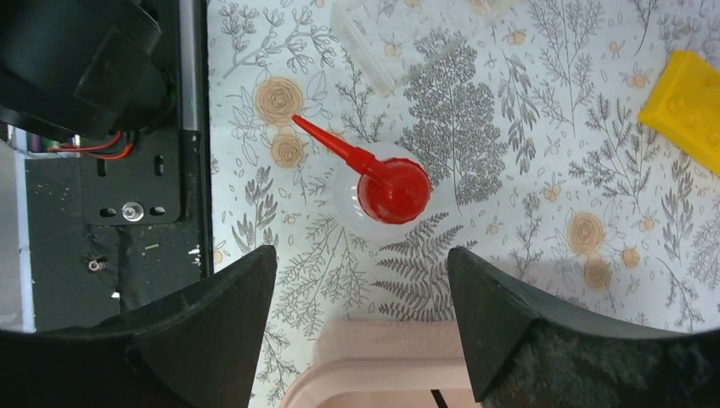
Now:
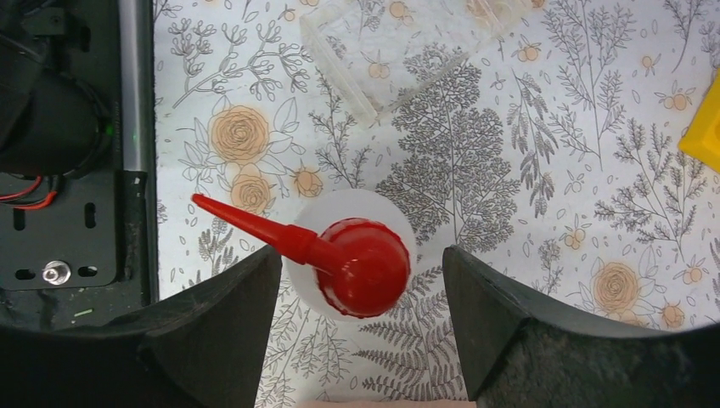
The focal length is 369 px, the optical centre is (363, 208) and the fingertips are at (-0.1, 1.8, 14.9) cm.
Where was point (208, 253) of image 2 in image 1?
[253, 199]
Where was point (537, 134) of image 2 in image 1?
[522, 105]
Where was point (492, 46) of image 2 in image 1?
[486, 31]
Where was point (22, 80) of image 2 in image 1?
[149, 45]
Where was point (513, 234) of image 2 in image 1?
[502, 187]
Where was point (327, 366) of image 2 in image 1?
[350, 294]
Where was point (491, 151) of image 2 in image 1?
[484, 119]
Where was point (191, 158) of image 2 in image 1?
[238, 120]
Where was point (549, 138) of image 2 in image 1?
[532, 108]
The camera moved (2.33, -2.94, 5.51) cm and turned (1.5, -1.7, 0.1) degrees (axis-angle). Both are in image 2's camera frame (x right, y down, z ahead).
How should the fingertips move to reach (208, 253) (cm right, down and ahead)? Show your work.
Match in image 1: (253, 199)
Lens distortion: small
Without the rotation = (253, 199) rotated by (-1.5, 1.7, -0.1) degrees = (265, 209)
Shift in x = 265 - 208 = 57 px
Pixels from centre = 265 - 363 = -98 px
Depth = (focal length * move right - pixels from centre * move ahead) / shift = (369 * 2.33 - (-98) * 5.51) / 57 = (859.77 - (-539.98)) / 57 = 1399.75 / 57 = 24.6 cm
Right of the camera = (x - centre x) * depth / focal length = (208 - 363) * 24.6 / 369 = -10.3 cm
Down from the camera = (y - centre y) * depth / focal length = (253 - 208) * 24.6 / 369 = 3.0 cm
From the fingertips = (right, down, depth) - fingertips = (-10.3, 3.0, 24.6) - (-0.1, 1.8, 14.9) = (-10.2, 1.2, 9.7) cm
Is that point where the fingertips would close? no
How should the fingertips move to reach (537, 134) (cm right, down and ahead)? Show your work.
Match in image 1: (522, 105)
Lens distortion: small
Without the rotation = (522, 105) rotated by (-1.5, 1.7, -0.1) degrees = (534, 114)
Shift in y = 114 - 134 = -20 px
Pixels from centre = 114 - 208 = -94 px
Depth = (focal length * move down - pixels from centre * move ahead) / shift = (369 * (-2.94) - (-94) * 5.51) / (-20) = (-1084.86 - (-517.94)) / (-20) = -566.92 / (-20) = 28.3 cm
Right of the camera = (x - centre x) * depth / focal length = (537 - 363) * 28.3 / 369 = 13.3 cm
Down from the camera = (y - centre y) * depth / focal length = (134 - 208) * 28.3 / 369 = -5.7 cm
From the fingertips = (right, down, depth) - fingertips = (13.3, -5.7, 28.3) - (-0.1, 1.8, 14.9) = (13.4, -7.5, 13.4) cm
Is that point where the fingertips would close? no
